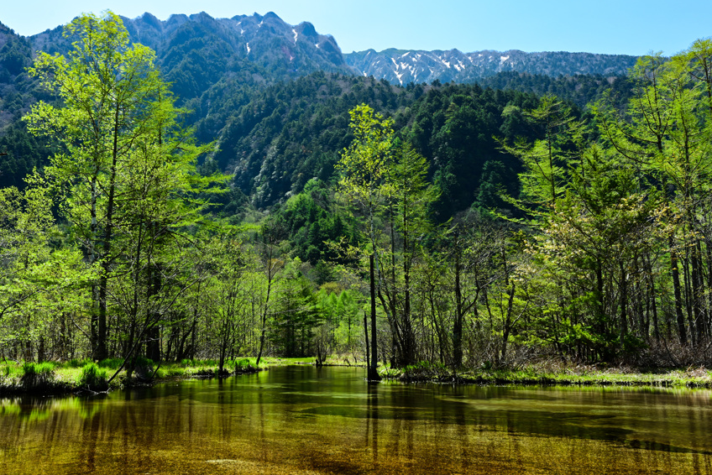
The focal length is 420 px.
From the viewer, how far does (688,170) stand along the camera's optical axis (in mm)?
20259

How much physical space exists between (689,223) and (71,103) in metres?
26.2

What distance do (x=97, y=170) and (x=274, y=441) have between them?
16427 millimetres

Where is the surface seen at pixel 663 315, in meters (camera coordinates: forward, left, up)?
(27.45, -19.23, -4.94)

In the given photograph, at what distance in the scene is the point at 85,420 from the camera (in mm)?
7679

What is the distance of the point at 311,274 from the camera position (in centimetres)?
7656

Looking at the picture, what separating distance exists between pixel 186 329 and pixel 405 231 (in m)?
13.5

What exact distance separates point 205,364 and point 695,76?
29.9 metres

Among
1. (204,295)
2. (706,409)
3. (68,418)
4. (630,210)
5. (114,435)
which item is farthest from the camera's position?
(204,295)

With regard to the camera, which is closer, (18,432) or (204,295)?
(18,432)

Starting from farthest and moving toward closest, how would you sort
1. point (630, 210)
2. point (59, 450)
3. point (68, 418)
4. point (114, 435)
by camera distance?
point (630, 210), point (68, 418), point (114, 435), point (59, 450)

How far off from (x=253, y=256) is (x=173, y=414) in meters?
22.7

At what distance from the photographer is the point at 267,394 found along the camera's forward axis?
44.7 ft

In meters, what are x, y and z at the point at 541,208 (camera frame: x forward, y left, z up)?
(28.42, -12.15, 1.89)

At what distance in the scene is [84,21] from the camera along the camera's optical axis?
1681cm

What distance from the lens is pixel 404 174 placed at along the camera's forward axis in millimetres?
22685

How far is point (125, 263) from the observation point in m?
17.0

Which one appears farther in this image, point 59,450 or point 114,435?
point 114,435

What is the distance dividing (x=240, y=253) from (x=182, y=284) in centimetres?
848

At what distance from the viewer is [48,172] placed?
56.3 ft

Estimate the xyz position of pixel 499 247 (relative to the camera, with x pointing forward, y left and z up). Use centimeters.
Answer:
(2182, -726, -50)

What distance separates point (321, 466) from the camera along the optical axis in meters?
4.84

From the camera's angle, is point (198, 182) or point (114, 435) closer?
point (114, 435)
